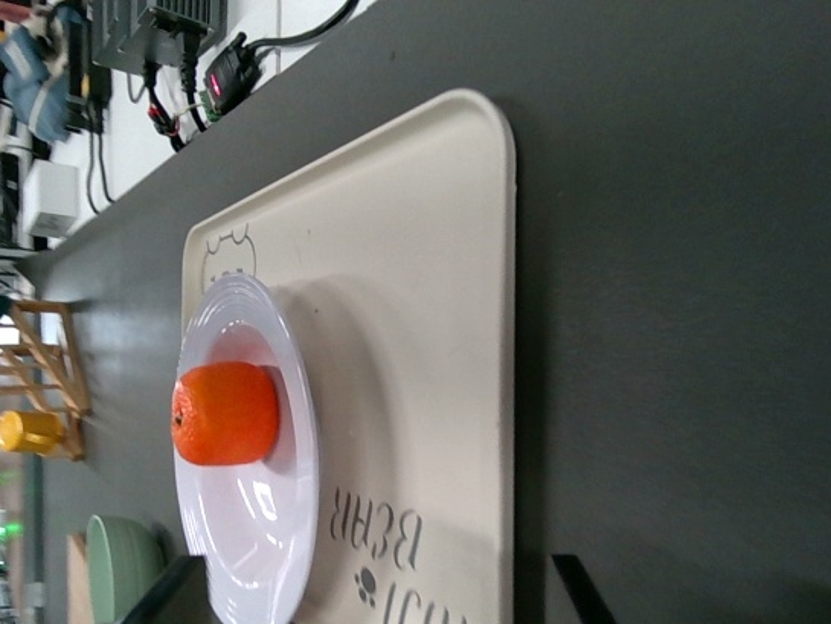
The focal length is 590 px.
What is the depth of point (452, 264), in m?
0.253
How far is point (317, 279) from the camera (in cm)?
34.4
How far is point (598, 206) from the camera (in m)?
0.199
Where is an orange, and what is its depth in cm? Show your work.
Pixel: (223, 405)
Opposite edges: (171, 413), (278, 413)
Apparent size = 278 - 171 = 107 px
Physical size ≈ 6.5 cm
Depth = focal length · physical size / apparent size = 590 · 6.5 / 107 = 35.8 cm
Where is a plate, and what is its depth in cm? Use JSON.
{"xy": [246, 514], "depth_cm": 42.1}
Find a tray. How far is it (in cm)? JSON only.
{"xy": [381, 244], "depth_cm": 29.3}
